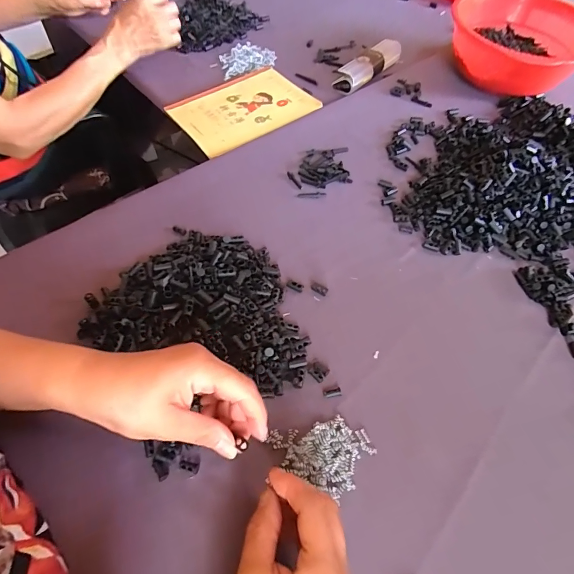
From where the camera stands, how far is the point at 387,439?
333 millimetres

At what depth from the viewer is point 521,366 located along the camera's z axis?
37.7 centimetres

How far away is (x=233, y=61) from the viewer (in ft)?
2.192

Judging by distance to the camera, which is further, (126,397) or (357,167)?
(357,167)

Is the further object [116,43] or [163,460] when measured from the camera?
[116,43]

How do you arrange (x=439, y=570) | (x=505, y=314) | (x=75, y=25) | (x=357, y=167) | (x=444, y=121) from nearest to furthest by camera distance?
(x=439, y=570), (x=505, y=314), (x=357, y=167), (x=444, y=121), (x=75, y=25)

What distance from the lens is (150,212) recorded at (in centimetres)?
45.8

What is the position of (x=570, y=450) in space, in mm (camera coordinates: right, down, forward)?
(264, 152, 337)

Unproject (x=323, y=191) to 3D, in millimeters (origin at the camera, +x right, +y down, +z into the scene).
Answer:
(49, -128, 485)

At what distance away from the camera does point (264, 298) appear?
1.262ft

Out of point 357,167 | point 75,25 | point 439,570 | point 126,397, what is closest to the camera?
point 126,397

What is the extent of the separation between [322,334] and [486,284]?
0.208m

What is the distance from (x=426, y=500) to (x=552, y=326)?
9.49 inches

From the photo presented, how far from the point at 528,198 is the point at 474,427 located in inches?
12.00

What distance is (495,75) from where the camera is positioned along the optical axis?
586 mm

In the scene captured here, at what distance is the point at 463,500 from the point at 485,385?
0.362 feet

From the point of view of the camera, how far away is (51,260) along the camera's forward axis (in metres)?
0.424

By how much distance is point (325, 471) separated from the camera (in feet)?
1.018

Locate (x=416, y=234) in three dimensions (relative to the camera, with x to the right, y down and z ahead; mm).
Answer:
(164, -66, 458)

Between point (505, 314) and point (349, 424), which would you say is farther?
point (505, 314)

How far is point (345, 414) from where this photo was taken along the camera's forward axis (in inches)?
13.36

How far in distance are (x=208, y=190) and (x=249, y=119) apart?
0.180m

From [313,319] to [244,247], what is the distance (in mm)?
117
